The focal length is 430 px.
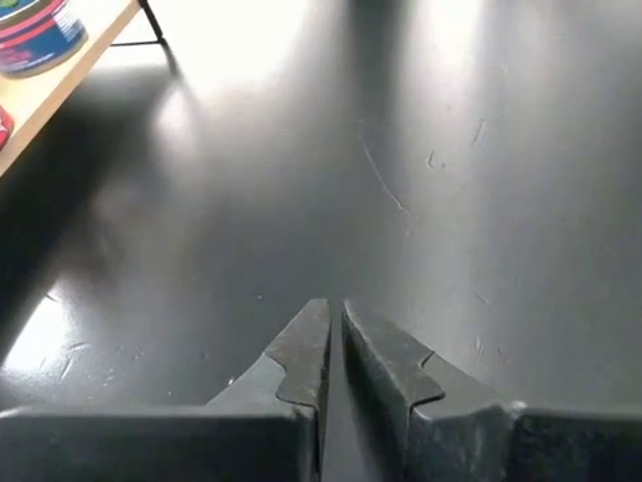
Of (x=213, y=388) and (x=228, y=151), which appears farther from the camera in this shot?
(x=228, y=151)

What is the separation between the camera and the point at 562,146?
240 millimetres

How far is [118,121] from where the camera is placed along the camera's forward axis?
0.340 meters

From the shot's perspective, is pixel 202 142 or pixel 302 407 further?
pixel 202 142

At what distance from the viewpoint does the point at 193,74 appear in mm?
359

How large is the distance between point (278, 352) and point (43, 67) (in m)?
0.349

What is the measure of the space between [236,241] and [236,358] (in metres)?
0.069

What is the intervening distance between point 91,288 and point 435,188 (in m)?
0.202

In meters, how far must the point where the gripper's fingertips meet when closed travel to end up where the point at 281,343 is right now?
0.034

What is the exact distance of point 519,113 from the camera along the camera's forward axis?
0.261 meters

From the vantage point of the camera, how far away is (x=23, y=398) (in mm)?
209

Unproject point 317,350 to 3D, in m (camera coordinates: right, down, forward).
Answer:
(-0.001, 0.019, 0.075)

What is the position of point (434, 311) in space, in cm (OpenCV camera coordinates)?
(5.1, 3.2, 19.8)

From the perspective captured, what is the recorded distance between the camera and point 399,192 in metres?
0.242

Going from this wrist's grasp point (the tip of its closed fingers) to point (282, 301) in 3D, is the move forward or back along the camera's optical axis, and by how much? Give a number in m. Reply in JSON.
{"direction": "forward", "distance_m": 0.105}

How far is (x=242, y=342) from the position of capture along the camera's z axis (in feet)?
0.675

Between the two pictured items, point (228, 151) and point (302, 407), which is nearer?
point (302, 407)

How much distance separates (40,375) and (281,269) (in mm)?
136

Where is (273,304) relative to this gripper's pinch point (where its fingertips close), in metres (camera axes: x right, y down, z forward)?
(-0.028, 0.011, 0.105)

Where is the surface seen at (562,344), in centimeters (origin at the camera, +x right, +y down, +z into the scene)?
(9.8, 4.2, 17.9)

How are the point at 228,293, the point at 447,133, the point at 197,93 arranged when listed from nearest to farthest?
the point at 228,293
the point at 447,133
the point at 197,93

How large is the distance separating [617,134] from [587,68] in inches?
2.33

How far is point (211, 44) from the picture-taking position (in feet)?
1.253

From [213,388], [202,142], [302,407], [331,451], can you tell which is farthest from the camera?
[202,142]

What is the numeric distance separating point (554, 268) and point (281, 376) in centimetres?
17.5

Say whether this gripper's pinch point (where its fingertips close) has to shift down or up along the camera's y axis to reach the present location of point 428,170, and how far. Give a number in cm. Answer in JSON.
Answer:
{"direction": "up", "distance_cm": 6.0}

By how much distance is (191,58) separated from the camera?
0.375 m
